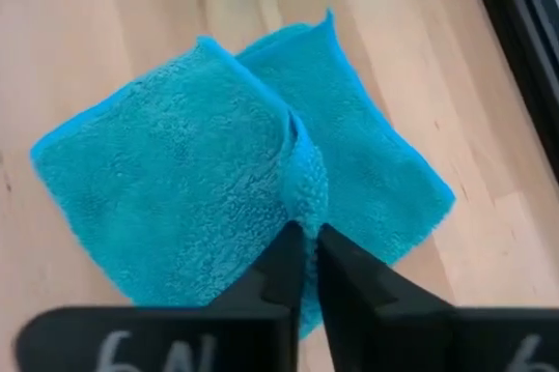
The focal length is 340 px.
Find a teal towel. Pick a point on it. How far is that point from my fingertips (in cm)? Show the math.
Where the fingertips would meet: pixel (311, 243), depth: about 10.9 cm
Teal towel: pixel (243, 143), depth: about 15.9 cm
Ahead = object depth - fingertip depth = 15.9 - 10.9 = 5.0 cm
Right of the fingertips: about -2.7 cm
Down from the fingertips: about -3.8 cm
Straight-line distance = sqrt(ahead^2 + right^2 + down^2) = sqrt(5.0^2 + (-2.7)^2 + (-3.8)^2) = 6.8 cm
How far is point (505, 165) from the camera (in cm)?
21.8
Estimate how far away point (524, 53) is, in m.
0.229
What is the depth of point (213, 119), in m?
0.162
